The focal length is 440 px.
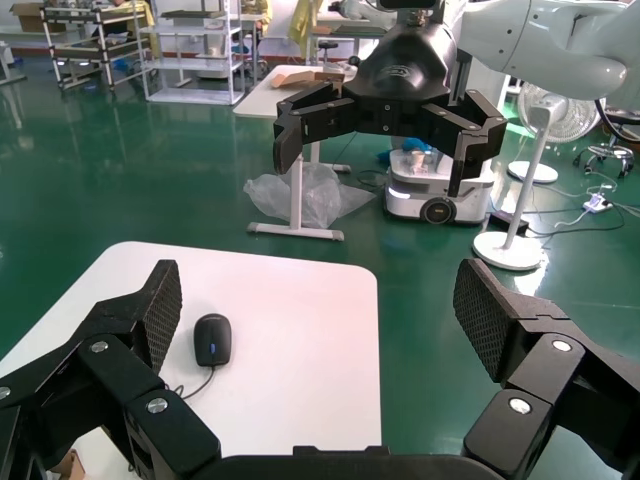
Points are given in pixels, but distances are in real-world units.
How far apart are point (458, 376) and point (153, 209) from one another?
6.300 ft

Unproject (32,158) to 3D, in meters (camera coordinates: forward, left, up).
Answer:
(3.058, 2.112, 0.600)

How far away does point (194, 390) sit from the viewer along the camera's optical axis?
609mm

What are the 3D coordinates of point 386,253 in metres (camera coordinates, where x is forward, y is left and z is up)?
(2.174, -0.325, -0.067)

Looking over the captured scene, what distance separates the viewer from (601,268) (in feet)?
6.96

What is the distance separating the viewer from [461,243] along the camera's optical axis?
2294mm

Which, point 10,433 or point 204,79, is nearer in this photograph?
point 10,433

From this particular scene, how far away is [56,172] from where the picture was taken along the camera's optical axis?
9.525 ft

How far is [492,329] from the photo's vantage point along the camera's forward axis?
0.431ft

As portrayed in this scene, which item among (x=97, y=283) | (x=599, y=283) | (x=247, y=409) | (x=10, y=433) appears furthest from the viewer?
(x=599, y=283)

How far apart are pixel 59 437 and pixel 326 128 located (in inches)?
11.05

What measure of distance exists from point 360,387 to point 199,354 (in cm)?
24.4

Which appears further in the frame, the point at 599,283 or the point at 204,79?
the point at 204,79

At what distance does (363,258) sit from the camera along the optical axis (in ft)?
6.96

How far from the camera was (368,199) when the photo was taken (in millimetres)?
2669

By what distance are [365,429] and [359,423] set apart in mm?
11

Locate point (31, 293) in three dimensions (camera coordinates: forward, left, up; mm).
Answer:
(1867, 1298, -241)

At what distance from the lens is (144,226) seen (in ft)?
7.87

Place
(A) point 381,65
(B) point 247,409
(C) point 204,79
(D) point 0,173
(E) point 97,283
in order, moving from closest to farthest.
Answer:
(A) point 381,65 → (B) point 247,409 → (E) point 97,283 → (D) point 0,173 → (C) point 204,79

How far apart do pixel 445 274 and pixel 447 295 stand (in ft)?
0.49

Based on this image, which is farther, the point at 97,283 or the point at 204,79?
the point at 204,79

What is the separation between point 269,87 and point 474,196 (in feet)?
3.98

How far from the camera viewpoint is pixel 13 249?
84.07 inches
